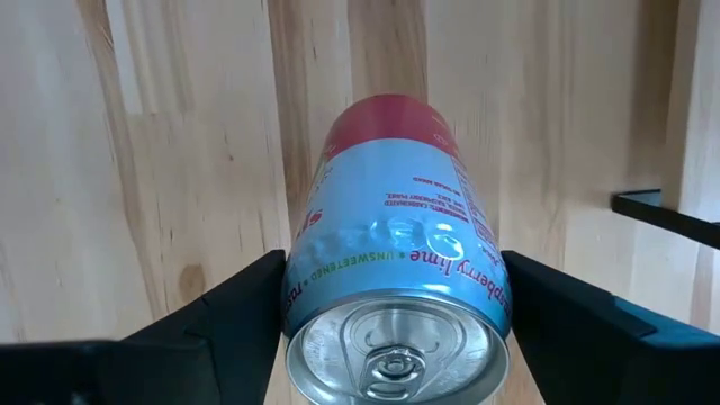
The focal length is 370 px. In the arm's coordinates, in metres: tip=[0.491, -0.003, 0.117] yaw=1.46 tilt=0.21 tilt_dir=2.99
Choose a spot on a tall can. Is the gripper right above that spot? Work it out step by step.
Tall can: at (398, 297)
Going straight down, the gripper lands at: (402, 265)
Error right in the image ≈ -0.004 m
Error up in the image ≈ 0.004 m
Image right, in the arm's axes = (cos(yaw), sin(yaw)) = (cos(1.46), sin(1.46)) = (0.111, 0.994)
Image up, in the arm's axes = (-sin(yaw), cos(yaw)) = (-0.994, 0.111)
Move = error right × image right + error up × image up = -0.004 × (0.111, 0.994) + 0.004 × (-0.994, 0.111) = (-0.004, -0.004) m
Goal = tip + move = (0.491, -0.003) + (-0.004, -0.004) = (0.487, -0.007) m
Length of the move = √((-0.004)² + (-0.004)²) = 0.006 m
Lined up (within 0.02 m)? 0.006 < 0.02, so yes
